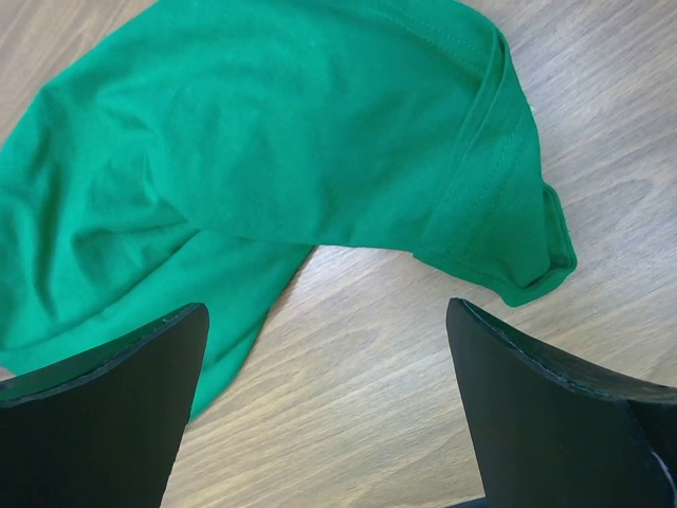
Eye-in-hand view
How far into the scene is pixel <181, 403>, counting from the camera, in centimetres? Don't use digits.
Twelve centimetres
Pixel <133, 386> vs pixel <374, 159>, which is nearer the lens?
Pixel <133, 386>
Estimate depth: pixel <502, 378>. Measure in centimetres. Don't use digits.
Ten centimetres
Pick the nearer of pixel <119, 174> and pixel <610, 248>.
Pixel <610, 248>
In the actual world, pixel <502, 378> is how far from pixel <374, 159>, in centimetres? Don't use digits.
Thirteen centimetres
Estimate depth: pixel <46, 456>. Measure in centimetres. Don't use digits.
Seven centimetres
